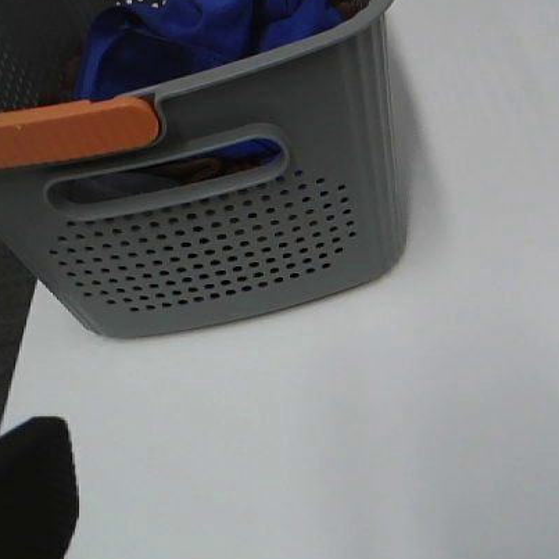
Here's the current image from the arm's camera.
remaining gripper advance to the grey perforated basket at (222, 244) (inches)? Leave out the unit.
10.6
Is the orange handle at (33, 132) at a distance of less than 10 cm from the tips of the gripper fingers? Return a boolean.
False
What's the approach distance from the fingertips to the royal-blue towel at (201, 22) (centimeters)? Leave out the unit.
43.1
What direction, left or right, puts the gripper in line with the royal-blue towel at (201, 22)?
left
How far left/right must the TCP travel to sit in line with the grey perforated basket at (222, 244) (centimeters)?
left: 6.5
